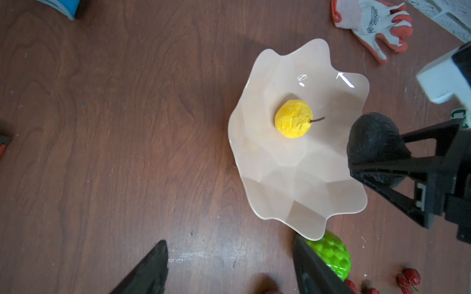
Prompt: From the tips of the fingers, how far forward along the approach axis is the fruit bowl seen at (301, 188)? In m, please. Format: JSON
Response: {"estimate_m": 0.155}

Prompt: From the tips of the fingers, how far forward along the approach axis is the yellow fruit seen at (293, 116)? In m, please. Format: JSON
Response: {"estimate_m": 0.175}

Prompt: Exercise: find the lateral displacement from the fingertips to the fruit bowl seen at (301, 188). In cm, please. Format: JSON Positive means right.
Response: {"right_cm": 11.7}

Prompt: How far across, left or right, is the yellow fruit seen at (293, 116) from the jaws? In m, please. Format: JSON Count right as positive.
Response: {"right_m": 0.093}

